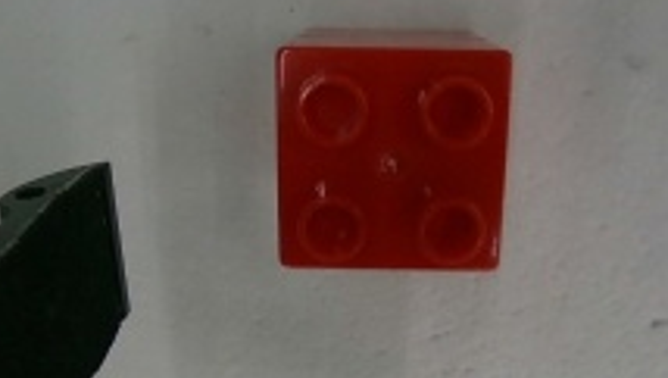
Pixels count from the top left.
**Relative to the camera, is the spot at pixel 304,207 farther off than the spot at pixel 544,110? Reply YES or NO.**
NO

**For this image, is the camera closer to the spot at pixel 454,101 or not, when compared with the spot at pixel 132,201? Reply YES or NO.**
YES

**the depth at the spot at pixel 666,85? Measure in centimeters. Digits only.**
12.9

